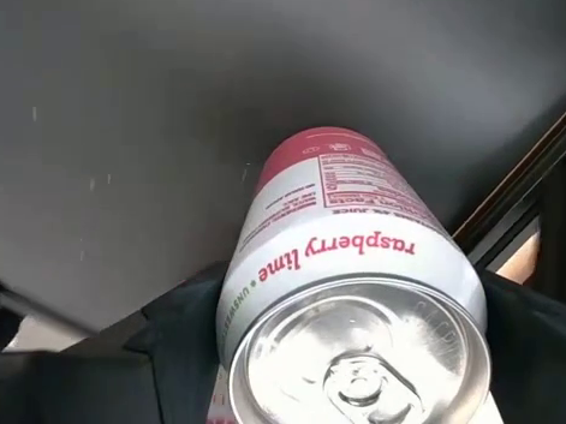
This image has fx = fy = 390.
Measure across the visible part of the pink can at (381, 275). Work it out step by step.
Physical span: about 5.7 cm
Endpoints: (226, 275), (477, 275)
Span in pixels = 477 - 226 = 251 px
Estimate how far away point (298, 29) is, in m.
0.171
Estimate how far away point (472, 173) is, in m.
0.201
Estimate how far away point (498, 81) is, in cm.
18.4
